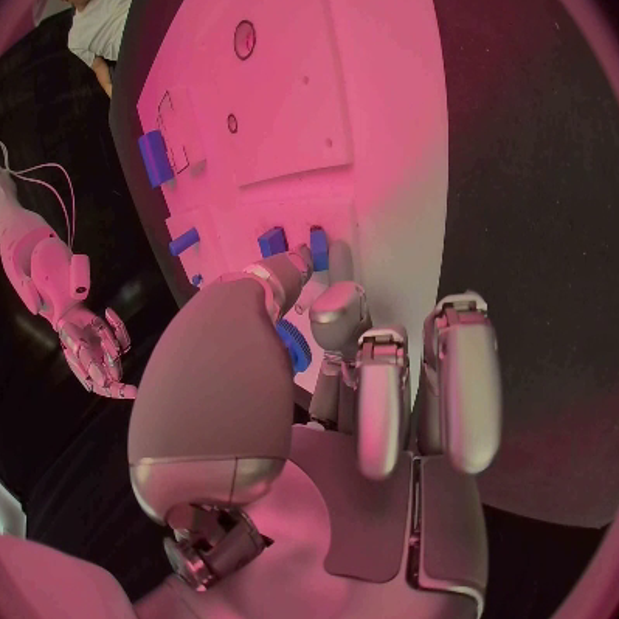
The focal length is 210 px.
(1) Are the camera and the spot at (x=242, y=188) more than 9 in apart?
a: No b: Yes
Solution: a: No
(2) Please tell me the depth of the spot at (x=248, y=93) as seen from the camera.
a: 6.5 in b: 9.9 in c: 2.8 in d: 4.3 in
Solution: d: 4.3 in
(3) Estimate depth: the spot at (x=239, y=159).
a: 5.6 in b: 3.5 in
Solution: a: 5.6 in
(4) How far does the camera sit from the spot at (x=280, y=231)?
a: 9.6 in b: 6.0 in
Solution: b: 6.0 in
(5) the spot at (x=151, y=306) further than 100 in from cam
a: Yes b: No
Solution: b: No
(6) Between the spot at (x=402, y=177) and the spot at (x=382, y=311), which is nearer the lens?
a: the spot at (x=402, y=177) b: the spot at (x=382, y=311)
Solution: a: the spot at (x=402, y=177)
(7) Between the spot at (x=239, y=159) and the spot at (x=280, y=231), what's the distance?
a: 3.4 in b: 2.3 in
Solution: b: 2.3 in
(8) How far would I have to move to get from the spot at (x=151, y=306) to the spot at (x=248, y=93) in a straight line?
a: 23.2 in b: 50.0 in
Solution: b: 50.0 in
